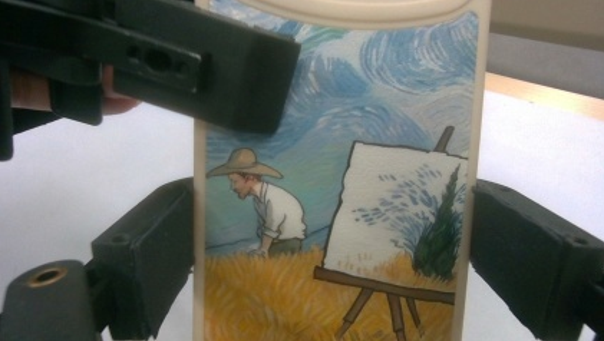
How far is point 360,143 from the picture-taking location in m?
0.08

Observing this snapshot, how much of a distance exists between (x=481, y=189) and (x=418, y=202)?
1.7 cm

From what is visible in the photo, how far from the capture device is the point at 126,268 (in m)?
0.06

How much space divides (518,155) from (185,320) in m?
0.29

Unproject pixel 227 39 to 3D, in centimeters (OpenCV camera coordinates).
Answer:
(-1.6, -2.9, 6.9)

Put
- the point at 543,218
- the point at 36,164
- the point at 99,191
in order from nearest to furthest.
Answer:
the point at 543,218 → the point at 99,191 → the point at 36,164

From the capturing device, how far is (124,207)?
0.25 meters

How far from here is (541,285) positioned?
0.211 ft

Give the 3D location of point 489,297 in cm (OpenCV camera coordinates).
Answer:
(10.8, 7.3, 17.7)

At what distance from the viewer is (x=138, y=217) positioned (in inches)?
2.58

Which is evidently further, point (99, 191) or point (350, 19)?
point (99, 191)

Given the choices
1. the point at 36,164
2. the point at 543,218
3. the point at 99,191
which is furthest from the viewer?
the point at 36,164

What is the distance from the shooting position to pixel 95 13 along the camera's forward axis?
67 millimetres

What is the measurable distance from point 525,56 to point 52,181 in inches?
94.27

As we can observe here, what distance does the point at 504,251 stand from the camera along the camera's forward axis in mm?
73

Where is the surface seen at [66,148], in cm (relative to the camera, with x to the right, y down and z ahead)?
(-24.3, -2.3, 31.9)

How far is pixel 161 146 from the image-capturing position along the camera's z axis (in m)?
0.31

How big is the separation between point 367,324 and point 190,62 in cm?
7.7

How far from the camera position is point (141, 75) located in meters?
0.07

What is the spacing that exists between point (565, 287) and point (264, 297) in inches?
2.55

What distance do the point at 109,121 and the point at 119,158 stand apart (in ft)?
0.27

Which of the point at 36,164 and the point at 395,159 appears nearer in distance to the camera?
the point at 395,159

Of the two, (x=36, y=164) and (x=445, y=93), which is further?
(x=36, y=164)
